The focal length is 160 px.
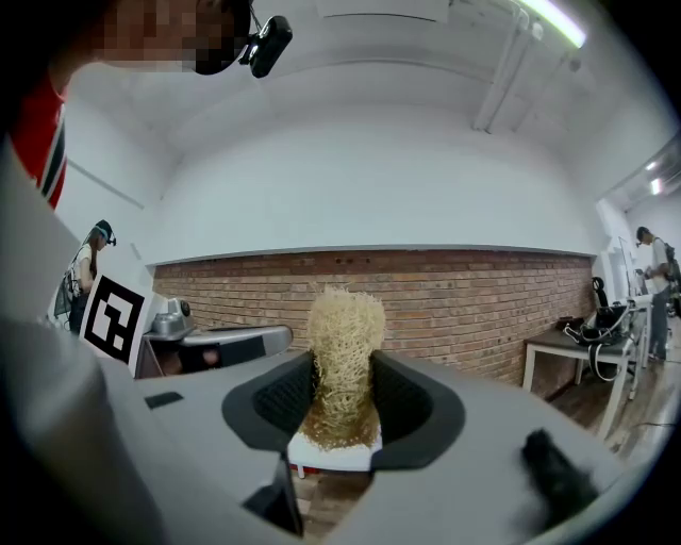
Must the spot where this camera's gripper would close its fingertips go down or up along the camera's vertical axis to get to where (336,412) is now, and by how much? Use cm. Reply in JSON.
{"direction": "down", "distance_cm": 4.5}

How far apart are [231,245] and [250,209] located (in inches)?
11.92

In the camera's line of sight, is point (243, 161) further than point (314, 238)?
Yes

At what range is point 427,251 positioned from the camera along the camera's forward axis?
0.996 meters

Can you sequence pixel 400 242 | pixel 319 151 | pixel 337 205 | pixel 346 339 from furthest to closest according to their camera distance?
pixel 319 151, pixel 337 205, pixel 400 242, pixel 346 339

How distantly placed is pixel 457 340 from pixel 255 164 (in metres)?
2.061

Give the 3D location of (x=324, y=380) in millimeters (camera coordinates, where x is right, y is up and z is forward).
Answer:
(-12, -72, 94)

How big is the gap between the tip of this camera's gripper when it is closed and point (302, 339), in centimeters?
96.9

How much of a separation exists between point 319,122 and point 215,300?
1869 mm

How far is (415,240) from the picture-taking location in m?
0.887

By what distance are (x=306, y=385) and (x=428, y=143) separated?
1.698 m

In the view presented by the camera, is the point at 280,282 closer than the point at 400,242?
No

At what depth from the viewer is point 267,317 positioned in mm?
1023

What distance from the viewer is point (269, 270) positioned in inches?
43.20

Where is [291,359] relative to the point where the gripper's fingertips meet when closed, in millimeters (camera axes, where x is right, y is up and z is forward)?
(-25, -2, -15)

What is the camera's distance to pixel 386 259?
101.8 cm

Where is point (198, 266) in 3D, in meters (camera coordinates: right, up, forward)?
(-1.328, 0.052, 1.197)

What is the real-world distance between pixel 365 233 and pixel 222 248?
102.6 centimetres

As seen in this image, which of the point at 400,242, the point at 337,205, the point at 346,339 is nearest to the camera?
the point at 346,339

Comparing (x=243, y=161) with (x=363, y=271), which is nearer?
(x=363, y=271)

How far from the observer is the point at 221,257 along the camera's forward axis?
105.2 centimetres

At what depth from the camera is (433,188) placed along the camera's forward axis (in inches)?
37.45

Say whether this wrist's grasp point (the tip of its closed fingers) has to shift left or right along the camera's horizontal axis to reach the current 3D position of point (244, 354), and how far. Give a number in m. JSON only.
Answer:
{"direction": "left", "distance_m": 0.074}

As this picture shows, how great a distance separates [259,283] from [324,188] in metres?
0.811

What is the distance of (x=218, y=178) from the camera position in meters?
1.200

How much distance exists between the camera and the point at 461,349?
835mm

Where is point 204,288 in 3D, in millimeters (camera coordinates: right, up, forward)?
(-1183, -145, 1138)
